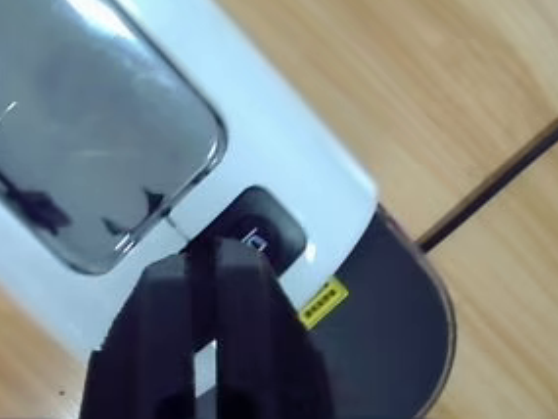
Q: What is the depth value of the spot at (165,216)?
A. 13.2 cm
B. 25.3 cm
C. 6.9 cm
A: A. 13.2 cm
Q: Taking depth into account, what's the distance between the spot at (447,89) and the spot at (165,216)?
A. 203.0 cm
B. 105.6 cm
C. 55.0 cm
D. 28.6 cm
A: D. 28.6 cm
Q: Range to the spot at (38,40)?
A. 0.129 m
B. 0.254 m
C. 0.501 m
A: A. 0.129 m
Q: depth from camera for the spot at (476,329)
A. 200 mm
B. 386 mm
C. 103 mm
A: B. 386 mm
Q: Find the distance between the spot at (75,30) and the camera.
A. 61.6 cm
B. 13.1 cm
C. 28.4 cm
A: B. 13.1 cm
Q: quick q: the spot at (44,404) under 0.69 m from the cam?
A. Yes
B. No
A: A. Yes
